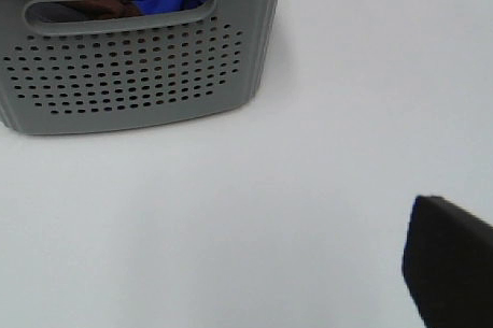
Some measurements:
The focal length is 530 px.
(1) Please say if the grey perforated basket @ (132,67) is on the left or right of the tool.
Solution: left
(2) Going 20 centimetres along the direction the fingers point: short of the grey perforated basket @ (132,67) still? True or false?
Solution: true
